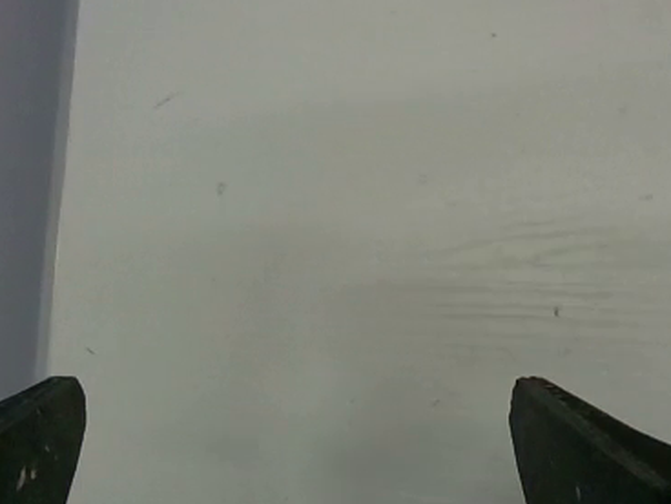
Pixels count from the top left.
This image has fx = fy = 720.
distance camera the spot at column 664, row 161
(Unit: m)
around 0.207 m
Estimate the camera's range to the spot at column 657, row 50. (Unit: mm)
around 213 mm
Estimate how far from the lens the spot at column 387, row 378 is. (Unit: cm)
around 23.0 cm
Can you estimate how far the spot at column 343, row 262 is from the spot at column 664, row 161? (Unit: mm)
around 102 mm
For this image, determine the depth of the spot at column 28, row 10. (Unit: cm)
around 34.3 cm
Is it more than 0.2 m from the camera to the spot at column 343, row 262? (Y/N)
Y
